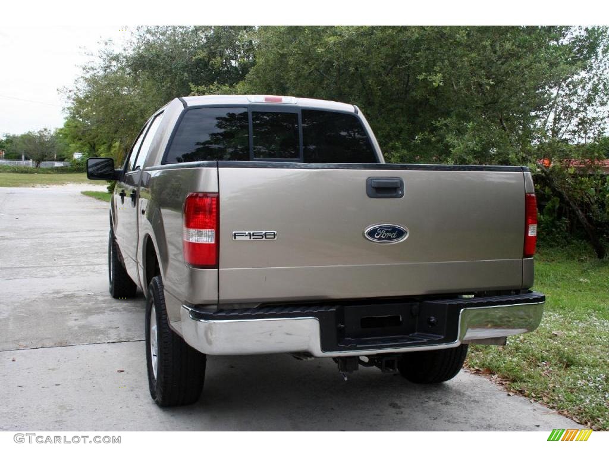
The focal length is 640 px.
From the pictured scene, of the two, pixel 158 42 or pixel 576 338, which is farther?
pixel 158 42

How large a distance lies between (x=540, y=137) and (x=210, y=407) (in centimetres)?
797

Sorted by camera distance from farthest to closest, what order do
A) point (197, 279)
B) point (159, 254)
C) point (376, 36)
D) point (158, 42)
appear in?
point (158, 42)
point (376, 36)
point (159, 254)
point (197, 279)

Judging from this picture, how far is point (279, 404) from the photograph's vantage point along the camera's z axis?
4.38 meters

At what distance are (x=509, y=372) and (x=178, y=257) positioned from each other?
2.83 m

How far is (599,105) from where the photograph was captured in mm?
10195

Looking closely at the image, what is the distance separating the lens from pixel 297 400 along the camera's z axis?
446 centimetres

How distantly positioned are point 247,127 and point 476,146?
5.14 metres

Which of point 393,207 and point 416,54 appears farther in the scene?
point 416,54

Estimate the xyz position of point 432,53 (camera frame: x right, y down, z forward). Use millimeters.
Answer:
(1999, -2723, 10047)

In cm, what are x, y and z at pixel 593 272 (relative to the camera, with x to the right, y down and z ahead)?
(462, 71, 1030)

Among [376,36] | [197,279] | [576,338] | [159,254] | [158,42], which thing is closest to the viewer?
[197,279]

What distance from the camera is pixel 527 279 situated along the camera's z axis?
390 centimetres

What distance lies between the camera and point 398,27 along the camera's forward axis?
33.0 ft

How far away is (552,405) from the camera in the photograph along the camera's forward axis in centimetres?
435

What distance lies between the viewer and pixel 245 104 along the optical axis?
5.15 meters

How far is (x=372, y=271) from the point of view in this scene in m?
3.54

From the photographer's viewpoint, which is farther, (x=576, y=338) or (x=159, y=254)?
(x=576, y=338)

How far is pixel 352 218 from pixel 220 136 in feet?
6.68

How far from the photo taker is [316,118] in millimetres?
5352

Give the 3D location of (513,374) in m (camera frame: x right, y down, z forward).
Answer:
(1.59, 1.11, 4.91)

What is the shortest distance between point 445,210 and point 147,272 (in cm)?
224

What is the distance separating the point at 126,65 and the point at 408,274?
1900 cm
